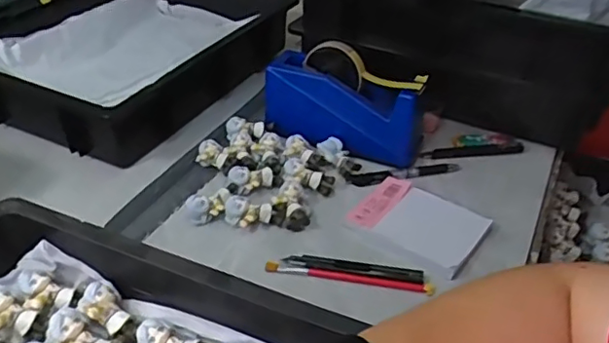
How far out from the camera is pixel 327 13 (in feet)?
2.325

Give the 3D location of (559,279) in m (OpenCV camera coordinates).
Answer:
(0.161, 0.068, 0.362)

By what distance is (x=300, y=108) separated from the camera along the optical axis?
0.699 m

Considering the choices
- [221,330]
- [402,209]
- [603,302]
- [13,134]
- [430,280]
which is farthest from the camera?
[13,134]

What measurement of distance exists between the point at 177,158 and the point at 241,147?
0.269 ft

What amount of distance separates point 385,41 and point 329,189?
0.646ft

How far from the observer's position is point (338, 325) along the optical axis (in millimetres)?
413

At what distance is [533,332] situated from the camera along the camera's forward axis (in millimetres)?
330

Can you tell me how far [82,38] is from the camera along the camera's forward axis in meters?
0.857

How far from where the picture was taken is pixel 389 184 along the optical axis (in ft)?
2.118

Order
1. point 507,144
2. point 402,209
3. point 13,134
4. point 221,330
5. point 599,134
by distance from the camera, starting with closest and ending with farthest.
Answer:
point 221,330
point 402,209
point 507,144
point 13,134
point 599,134

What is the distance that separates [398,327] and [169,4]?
0.803m

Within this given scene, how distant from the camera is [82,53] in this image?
33.47 inches

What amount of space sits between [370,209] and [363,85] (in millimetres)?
146

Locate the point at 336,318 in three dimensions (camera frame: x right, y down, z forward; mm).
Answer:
(23, 106, 417)

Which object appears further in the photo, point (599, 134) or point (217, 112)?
point (599, 134)

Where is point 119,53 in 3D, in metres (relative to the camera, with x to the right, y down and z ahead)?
(-0.284, -0.181, 0.879)

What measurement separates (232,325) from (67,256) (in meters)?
0.159

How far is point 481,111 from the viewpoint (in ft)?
2.248

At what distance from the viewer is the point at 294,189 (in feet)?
2.071

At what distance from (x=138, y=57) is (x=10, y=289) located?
0.473m

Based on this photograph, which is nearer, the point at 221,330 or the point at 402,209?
the point at 221,330
